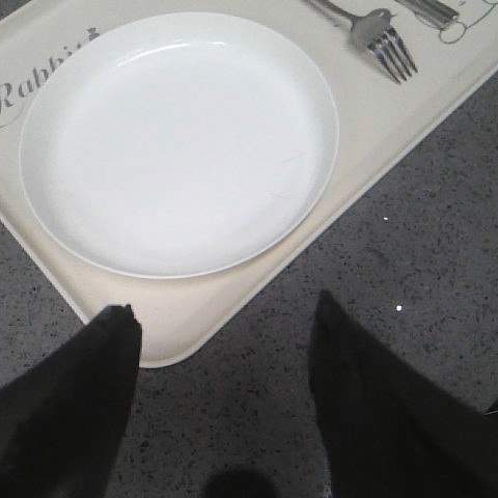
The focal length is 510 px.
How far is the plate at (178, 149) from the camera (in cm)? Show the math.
Real span ≈ 18.3 cm
Edge pixels: (20, 145), (337, 145)
Span in pixels = 337 - 20 = 317 px
Distance from the camera = focal length · real span / span in pixels = 510 · 18.3 / 317 = 29.4 cm
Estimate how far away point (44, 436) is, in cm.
7.4
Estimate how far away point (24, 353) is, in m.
0.265
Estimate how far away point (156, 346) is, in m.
0.257
